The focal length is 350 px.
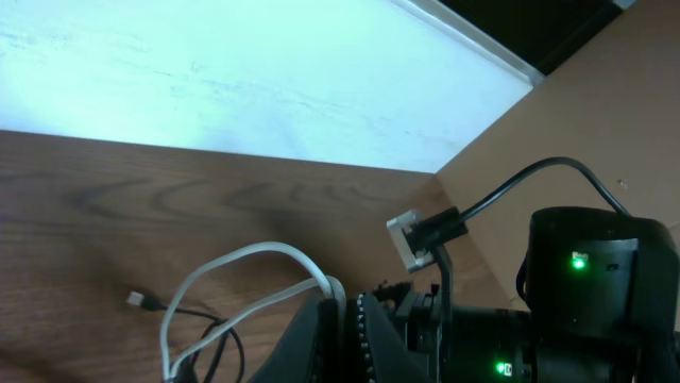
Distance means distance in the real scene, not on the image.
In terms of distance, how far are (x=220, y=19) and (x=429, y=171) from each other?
76.5 centimetres

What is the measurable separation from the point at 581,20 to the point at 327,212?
2.468 ft

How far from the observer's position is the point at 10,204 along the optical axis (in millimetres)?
388

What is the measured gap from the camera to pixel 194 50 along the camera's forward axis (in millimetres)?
441

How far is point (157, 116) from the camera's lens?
19.77 inches

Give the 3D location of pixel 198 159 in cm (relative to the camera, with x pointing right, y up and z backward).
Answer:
(-24.3, 5.5, -57.9)

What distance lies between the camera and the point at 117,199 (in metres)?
0.46

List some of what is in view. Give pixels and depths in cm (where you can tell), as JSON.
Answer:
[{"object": "white cable", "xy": [244, 253]}, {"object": "white wall", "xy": [213, 73], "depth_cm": 47.9}]

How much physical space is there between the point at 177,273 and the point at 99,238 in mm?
102

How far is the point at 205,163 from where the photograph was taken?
584 mm

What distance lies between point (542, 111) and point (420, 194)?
0.36 meters

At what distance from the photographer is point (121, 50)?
1.331ft

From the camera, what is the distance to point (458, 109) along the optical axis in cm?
80.9

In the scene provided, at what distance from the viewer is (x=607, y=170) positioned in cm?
74.8

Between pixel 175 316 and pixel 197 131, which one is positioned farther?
pixel 197 131

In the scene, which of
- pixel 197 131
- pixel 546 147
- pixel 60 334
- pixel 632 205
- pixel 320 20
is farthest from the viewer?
pixel 546 147

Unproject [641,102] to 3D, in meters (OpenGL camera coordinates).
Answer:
(0.621, 0.186, -0.710)

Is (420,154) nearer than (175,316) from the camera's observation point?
No
